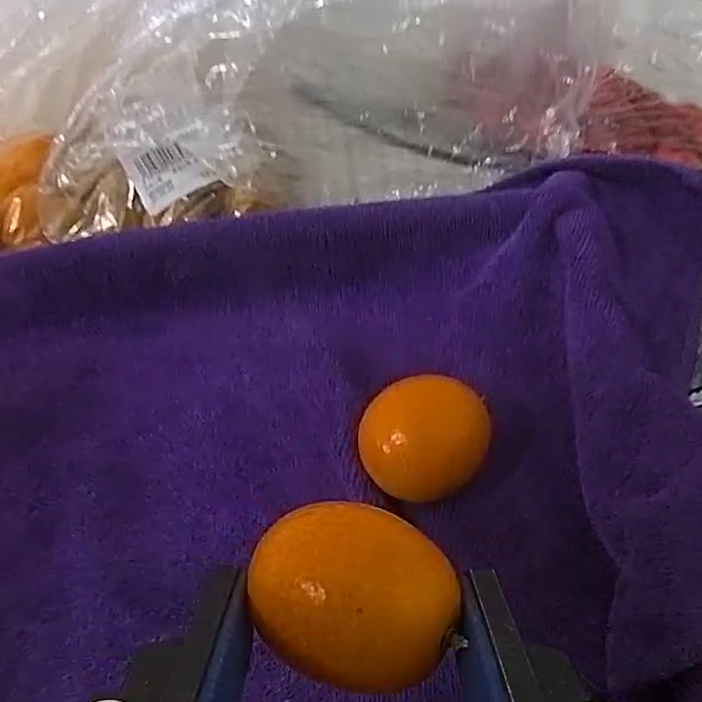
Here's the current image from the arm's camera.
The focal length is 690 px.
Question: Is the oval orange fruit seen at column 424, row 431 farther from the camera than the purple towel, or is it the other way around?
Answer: It's the purple towel.

